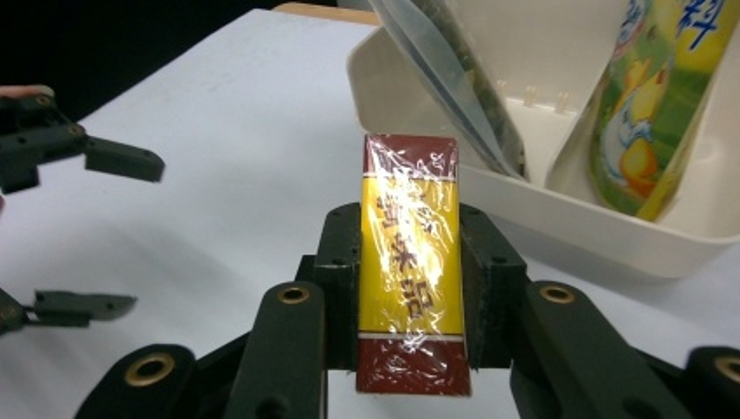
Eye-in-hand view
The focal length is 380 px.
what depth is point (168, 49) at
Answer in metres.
1.052 m
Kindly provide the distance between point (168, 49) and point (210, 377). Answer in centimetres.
122.1 cm
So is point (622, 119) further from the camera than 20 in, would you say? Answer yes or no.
no
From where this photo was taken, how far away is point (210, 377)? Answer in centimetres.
6.2 cm
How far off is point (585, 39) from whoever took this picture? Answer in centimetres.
26.0 cm
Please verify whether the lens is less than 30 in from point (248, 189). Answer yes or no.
yes
